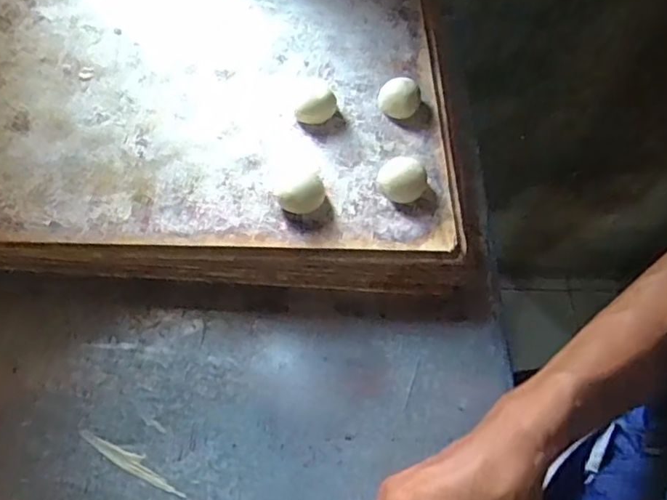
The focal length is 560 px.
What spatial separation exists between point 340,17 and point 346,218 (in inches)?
10.55

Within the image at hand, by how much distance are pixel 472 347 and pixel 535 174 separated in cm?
73.6

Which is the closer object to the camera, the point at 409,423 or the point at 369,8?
the point at 409,423

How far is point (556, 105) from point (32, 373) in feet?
2.988

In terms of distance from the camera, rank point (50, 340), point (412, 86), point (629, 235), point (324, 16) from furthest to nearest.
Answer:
point (629, 235) → point (324, 16) → point (412, 86) → point (50, 340)

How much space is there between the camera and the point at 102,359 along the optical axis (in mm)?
501

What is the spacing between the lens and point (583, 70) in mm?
947

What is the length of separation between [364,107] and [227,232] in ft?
0.653

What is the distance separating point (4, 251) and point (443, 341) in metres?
0.412

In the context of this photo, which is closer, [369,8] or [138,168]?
[138,168]

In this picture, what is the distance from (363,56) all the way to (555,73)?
480 millimetres

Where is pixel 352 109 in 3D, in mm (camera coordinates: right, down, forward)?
(18, -148, 580)

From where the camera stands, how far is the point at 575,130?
3.512 ft

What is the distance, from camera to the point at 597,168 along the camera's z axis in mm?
1188

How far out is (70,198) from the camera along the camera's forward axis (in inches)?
20.03

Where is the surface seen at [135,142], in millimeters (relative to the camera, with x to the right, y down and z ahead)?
(-199, -108, 541)

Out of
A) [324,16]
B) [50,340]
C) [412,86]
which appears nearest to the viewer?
[50,340]

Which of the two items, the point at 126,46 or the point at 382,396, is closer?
the point at 382,396

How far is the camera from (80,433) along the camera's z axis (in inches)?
18.70

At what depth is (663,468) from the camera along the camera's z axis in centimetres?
41.9

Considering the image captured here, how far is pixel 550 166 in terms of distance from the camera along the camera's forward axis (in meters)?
1.159

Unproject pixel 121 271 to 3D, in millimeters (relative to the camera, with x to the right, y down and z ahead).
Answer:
(-205, 19, 531)

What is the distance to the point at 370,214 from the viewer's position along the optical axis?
52.2cm
